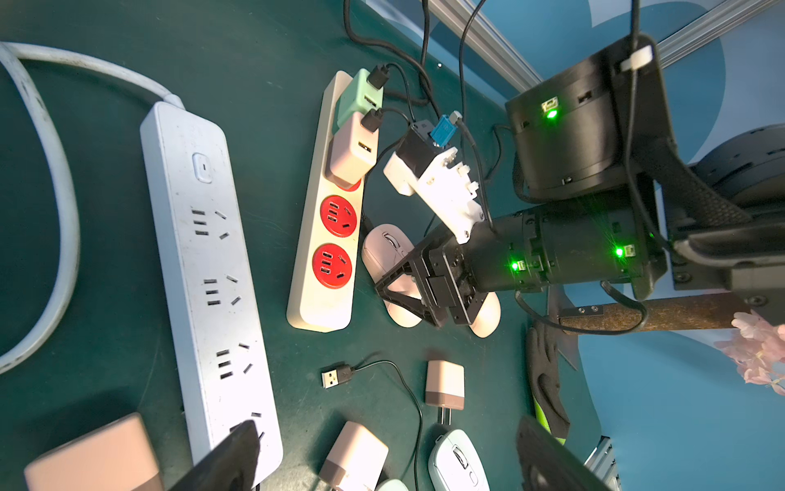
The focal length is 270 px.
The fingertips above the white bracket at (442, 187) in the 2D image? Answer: No.
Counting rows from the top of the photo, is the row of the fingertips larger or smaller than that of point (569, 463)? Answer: The row number is smaller for the fingertips.
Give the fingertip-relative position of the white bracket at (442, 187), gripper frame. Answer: 41 millimetres right, 45 millimetres up and 145 millimetres forward to reach the white bracket at (442, 187).
